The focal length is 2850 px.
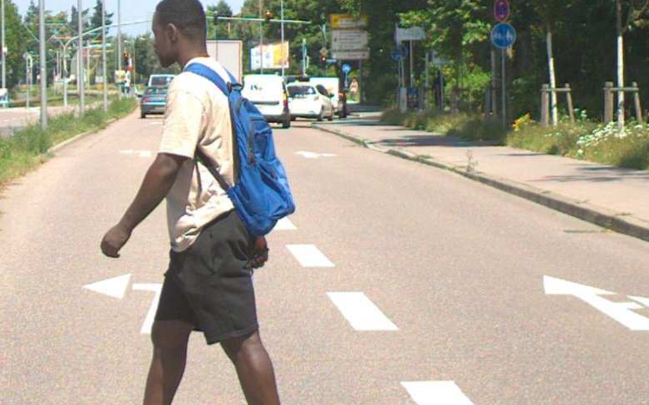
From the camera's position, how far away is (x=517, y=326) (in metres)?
17.4

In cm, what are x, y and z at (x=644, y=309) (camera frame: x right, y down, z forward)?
(208, 69, 1866)

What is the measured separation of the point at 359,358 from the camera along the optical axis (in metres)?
15.3

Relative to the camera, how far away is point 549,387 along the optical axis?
45.5 feet

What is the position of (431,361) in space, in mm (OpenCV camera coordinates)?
(569, 836, 15187)

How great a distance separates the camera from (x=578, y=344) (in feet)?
53.2

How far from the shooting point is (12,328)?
17.1 meters

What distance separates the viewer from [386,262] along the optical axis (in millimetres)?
23581

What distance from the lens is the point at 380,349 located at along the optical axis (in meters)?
15.8

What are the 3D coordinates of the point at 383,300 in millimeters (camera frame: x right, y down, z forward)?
(399, 656, 19347)

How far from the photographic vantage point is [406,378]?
1433cm

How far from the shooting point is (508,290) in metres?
20.3

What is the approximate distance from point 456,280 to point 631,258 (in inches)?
141

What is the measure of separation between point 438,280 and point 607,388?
7.37 m
